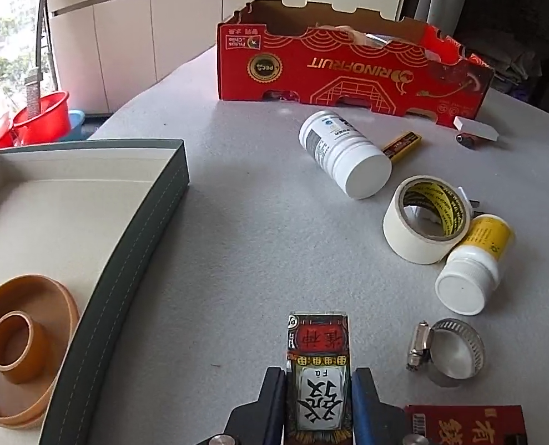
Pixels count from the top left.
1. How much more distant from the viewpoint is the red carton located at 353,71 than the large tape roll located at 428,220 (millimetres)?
96
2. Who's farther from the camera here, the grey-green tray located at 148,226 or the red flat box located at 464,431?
grey-green tray
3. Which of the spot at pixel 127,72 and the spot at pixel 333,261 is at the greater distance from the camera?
spot at pixel 127,72
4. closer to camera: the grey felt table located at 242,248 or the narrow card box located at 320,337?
narrow card box
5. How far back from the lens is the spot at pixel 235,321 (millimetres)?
166
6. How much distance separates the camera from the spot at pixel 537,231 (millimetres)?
232
